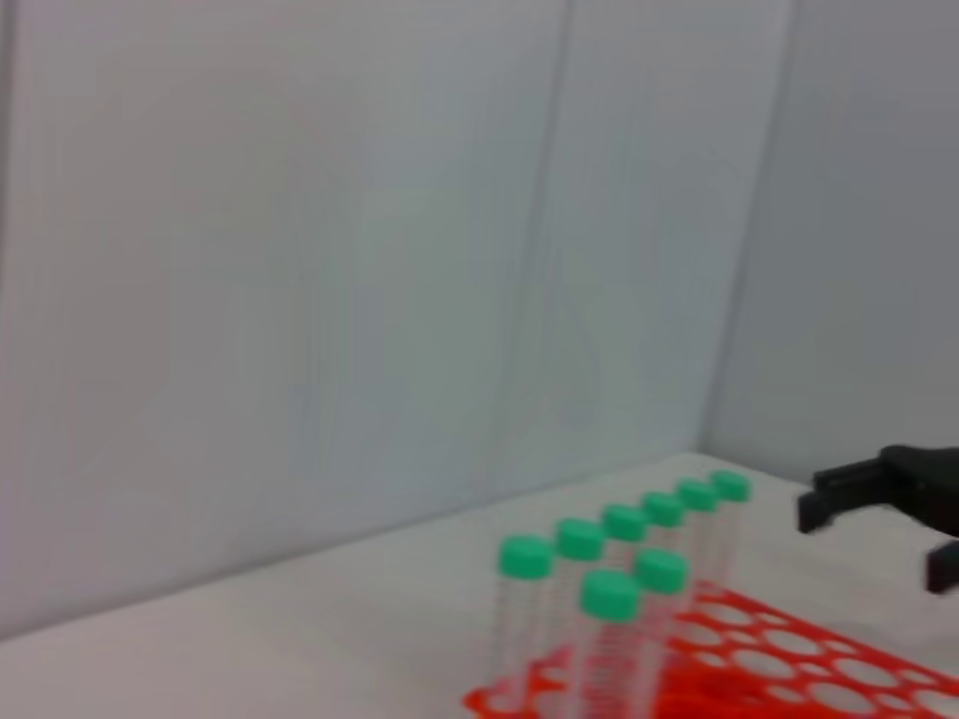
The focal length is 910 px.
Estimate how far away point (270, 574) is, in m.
0.554
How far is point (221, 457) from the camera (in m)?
0.522
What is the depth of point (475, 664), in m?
0.485
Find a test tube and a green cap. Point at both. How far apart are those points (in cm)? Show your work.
Test tube: at (525, 554), depth ≈ 33.9 cm
Green cap: at (610, 592), depth ≈ 31.6 cm
Gap in the image plane ≈ 2.9 cm
Depth gap = 33.9 - 31.6 = 2.3 cm
Straight-line distance = √(gap in the image plane² + depth gap²) = √(2.9² + 2.3²) = 3.7 cm
